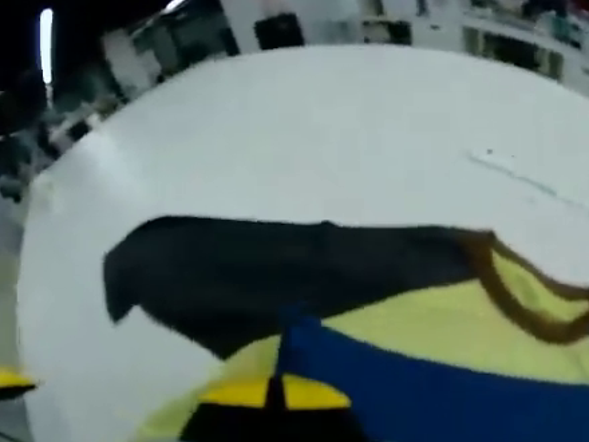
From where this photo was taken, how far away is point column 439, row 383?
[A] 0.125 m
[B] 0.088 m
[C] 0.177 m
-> [A]
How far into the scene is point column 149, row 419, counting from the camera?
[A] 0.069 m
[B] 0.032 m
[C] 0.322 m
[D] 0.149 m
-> [D]
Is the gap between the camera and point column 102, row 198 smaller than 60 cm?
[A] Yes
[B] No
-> [A]
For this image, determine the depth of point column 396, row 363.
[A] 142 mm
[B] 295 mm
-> [A]
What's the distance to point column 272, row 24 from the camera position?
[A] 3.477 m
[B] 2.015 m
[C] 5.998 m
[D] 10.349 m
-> [B]
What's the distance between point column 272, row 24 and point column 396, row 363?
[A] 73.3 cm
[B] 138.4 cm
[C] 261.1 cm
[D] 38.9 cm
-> [C]
